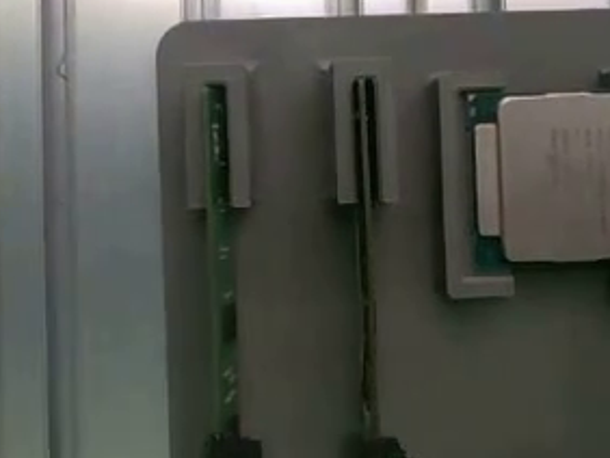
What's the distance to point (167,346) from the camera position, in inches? About 9.1 in from the camera.
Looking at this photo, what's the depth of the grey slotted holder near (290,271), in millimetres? Approximately 230 mm.
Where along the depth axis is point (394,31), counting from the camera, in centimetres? Around 22.9 cm.
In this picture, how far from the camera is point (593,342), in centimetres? Close to 23.7 cm.
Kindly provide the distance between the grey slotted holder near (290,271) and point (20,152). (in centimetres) Around 8.1 cm, point to point.
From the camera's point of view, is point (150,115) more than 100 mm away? yep
